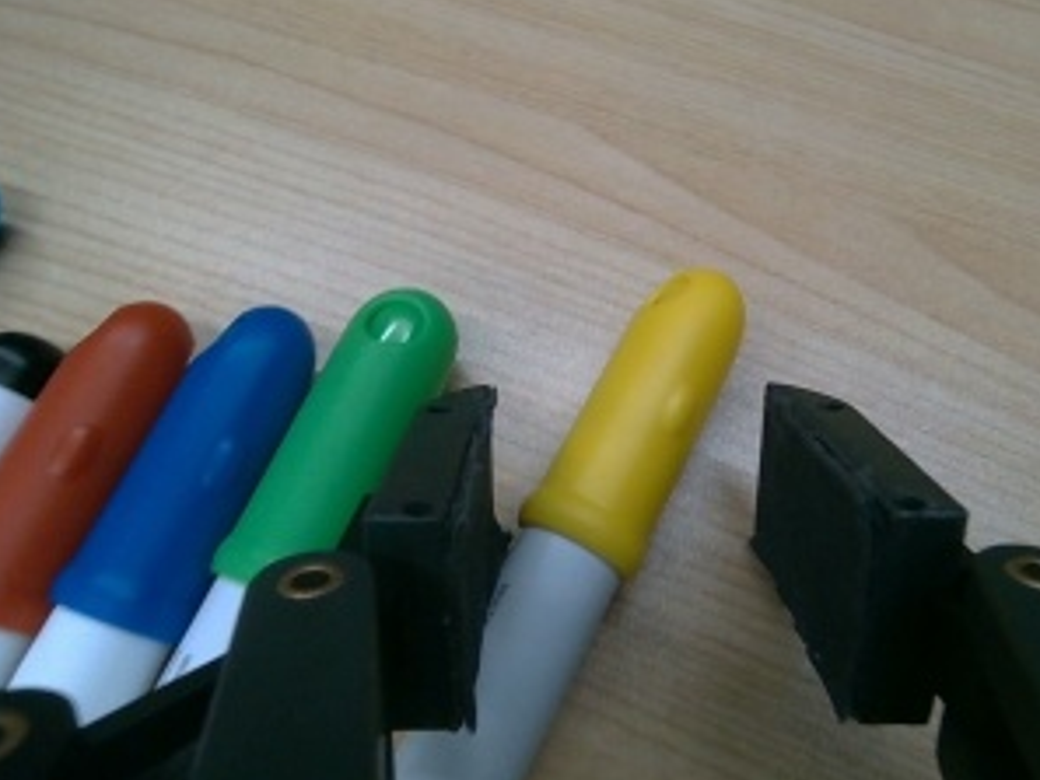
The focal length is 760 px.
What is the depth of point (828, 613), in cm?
7.6
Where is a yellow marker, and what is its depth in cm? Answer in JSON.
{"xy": [593, 508], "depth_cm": 10.0}
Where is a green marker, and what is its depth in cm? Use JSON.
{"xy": [379, 379], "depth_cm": 10.3}
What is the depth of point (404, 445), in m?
0.077
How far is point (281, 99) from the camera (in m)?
0.145
